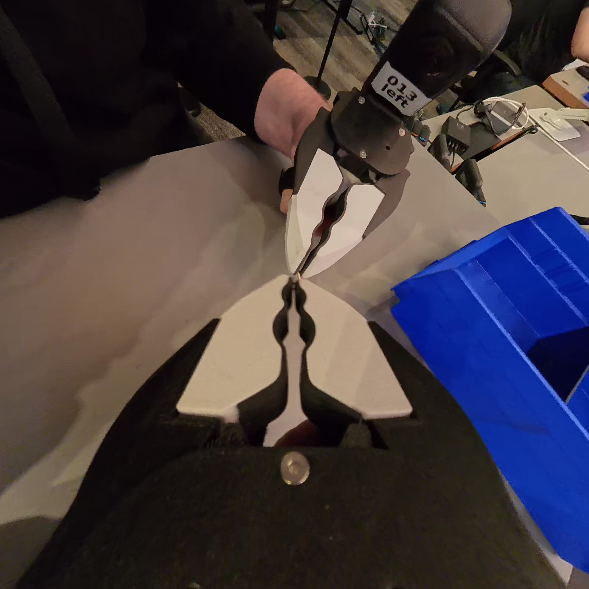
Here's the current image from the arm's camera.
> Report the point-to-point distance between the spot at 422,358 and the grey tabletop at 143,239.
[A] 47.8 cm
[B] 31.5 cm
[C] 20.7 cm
B
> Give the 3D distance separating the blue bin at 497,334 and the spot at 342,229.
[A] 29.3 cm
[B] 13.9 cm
B
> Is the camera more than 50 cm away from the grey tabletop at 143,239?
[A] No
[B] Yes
A
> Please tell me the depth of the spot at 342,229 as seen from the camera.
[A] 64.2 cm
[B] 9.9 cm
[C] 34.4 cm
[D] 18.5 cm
D
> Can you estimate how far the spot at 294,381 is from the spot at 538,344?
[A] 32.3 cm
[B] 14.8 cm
A
